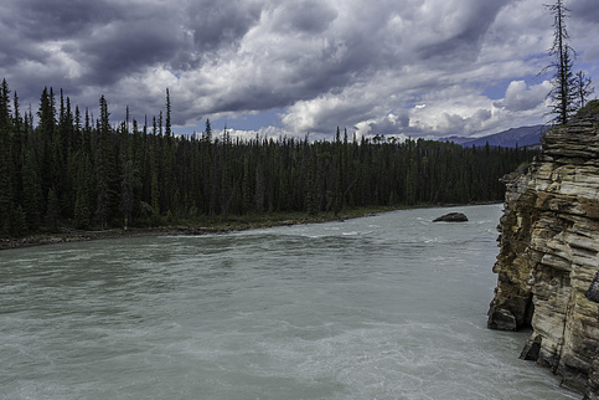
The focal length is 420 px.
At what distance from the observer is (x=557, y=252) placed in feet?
40.0

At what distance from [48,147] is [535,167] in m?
66.7

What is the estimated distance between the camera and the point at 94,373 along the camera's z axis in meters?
11.2

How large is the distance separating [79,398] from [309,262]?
2178cm

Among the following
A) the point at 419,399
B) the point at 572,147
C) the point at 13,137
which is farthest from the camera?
the point at 13,137

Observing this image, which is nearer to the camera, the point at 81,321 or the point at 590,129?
the point at 590,129

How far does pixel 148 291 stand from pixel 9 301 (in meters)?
6.48

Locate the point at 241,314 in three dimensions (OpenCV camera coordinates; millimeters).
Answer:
(-2414, 4709, 16976)

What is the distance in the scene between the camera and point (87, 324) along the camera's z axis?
15677 mm

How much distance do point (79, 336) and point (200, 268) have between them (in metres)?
14.2

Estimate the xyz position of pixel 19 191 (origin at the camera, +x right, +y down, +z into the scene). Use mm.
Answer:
(-36341, -1018, 52155)

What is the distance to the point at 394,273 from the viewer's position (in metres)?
25.5

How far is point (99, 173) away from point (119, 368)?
54.6 m

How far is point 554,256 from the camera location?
40.1ft

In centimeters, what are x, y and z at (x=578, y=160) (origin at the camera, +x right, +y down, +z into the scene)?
(728, -100, 1164)

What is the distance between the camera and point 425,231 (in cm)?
5132

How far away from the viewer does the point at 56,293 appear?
21043 mm

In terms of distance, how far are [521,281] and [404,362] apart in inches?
227

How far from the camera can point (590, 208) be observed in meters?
10.5

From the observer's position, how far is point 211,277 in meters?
25.2

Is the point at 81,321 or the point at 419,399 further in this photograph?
the point at 81,321

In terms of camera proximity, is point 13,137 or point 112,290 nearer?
point 112,290

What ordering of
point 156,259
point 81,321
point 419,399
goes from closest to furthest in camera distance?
point 419,399, point 81,321, point 156,259
